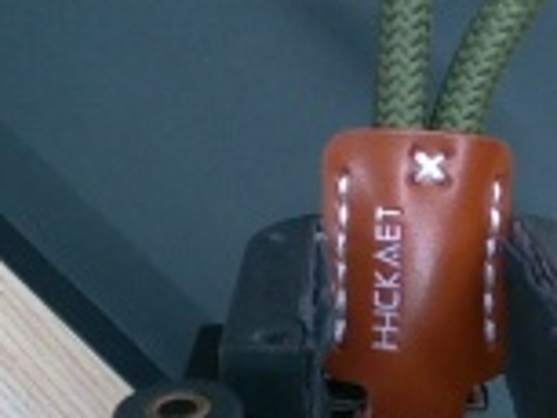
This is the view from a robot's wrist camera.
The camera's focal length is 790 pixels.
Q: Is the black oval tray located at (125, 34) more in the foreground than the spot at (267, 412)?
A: no
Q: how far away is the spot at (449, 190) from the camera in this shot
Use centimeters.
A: 9.7 cm
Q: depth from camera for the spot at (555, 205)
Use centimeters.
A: 19.6 cm
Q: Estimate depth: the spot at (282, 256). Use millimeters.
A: 94 mm
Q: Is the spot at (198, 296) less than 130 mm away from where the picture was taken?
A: no
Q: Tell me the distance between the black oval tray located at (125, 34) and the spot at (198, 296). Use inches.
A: 2.9 in
